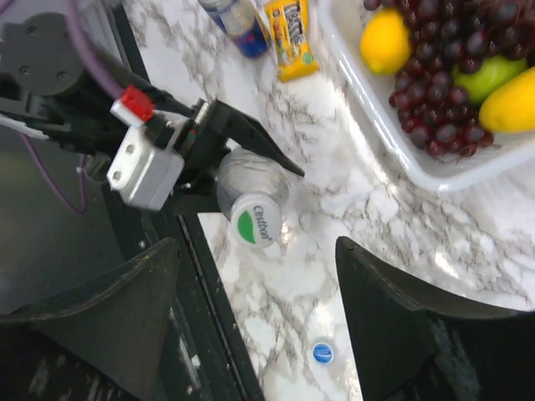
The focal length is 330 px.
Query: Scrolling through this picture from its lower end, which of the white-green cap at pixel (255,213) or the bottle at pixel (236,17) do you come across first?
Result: The white-green cap.
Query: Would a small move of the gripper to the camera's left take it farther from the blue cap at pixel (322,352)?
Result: Yes.
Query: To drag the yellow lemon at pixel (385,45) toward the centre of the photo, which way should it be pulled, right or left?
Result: Left.
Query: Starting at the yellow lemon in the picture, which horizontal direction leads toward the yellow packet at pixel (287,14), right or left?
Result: Left.
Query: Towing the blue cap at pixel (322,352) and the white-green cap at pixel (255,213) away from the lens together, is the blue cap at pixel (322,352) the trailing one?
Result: No.
